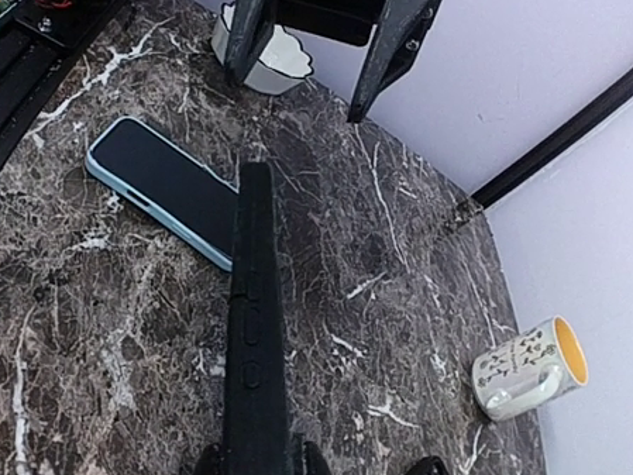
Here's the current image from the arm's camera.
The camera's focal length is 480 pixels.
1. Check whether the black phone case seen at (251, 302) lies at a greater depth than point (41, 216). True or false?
False
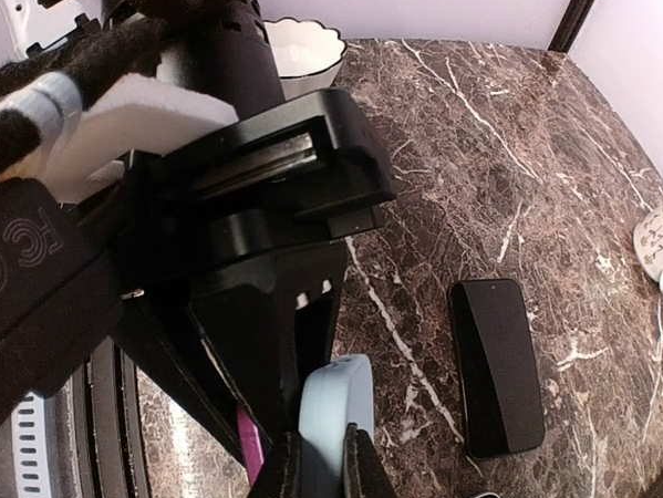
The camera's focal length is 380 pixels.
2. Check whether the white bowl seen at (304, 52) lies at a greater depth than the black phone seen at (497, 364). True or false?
True
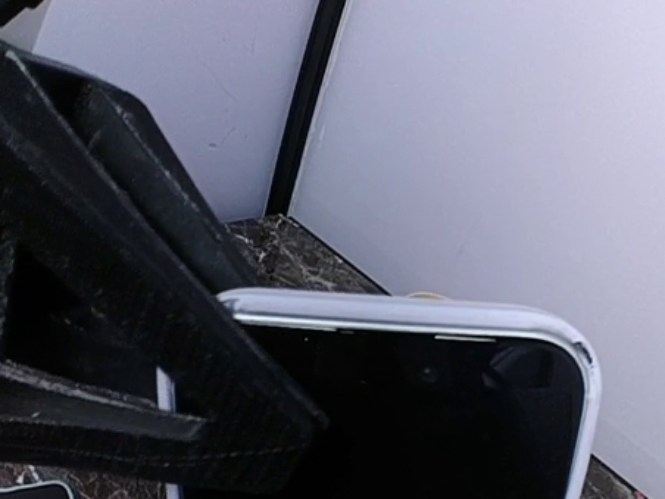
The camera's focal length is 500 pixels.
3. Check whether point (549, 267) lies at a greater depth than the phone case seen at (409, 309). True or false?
True
